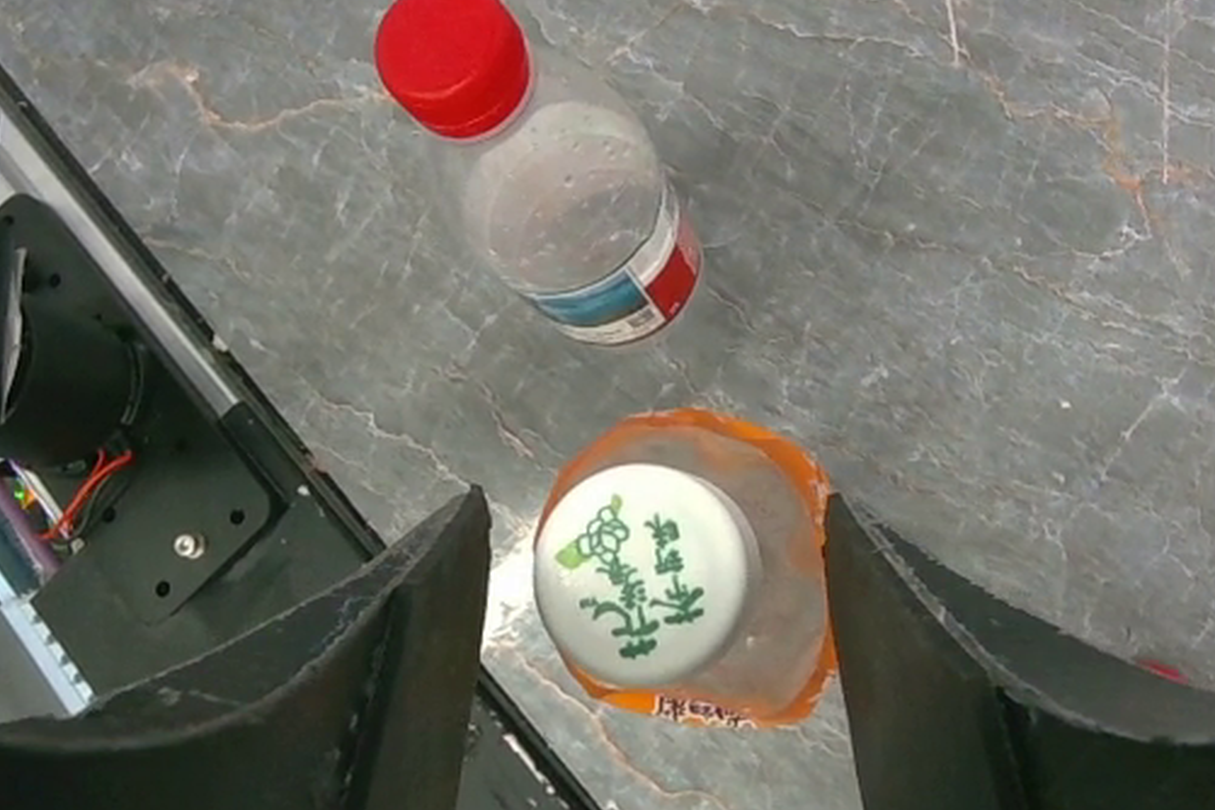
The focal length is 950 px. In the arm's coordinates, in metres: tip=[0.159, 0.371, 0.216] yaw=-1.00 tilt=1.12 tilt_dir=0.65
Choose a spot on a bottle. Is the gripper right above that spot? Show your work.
Bottle: at (568, 207)
Where the gripper would land: (657, 517)
Offset right in the picture ≈ -0.037 m
Offset up in the picture ≈ 0.092 m
Picture right, in the arm's axes = (cos(yaw), sin(yaw)) = (cos(-1.00), sin(-1.00)) = (0.540, -0.841)
Picture up, in the arm's axes = (-sin(yaw), cos(yaw)) = (0.841, 0.540)
Move = offset right × picture right + offset up × picture up = -0.037 × (0.540, -0.841) + 0.092 × (0.841, 0.540) = (0.057, 0.081) m
Goal = tip + move = (0.159, 0.371) + (0.057, 0.081) = (0.216, 0.452) m
Distance to move = √(0.057² + 0.081²) = 0.099 m
Lined up (within 0.02 m)? 0.099 ≥ 0.02, so no
